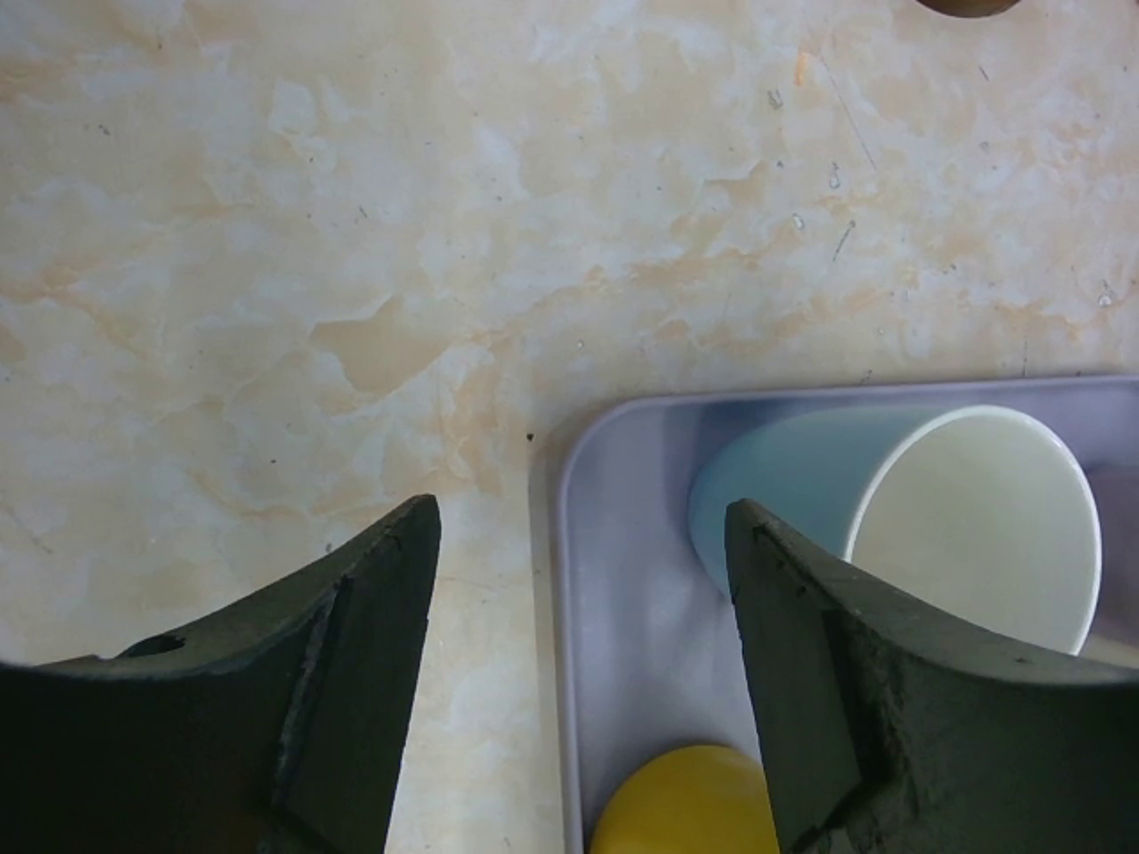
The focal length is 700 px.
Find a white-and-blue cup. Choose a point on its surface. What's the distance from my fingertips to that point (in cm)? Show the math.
Where the fingertips would meet: at (582, 518), depth ≈ 14.9 cm
White-and-blue cup: at (963, 506), depth ≈ 20.7 cm
Forward = object depth - fingertip depth = 20.7 - 14.9 = 5.8 cm
Right of the fingertips ≈ 11.5 cm
Down from the fingertips ≈ 0.4 cm
Straight-line distance = sqrt(forward^2 + right^2 + down^2) = sqrt(5.8^2 + 11.5^2 + 0.4^2) = 12.9 cm
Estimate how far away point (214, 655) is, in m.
0.07
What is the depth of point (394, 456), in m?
0.23
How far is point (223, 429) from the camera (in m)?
0.21
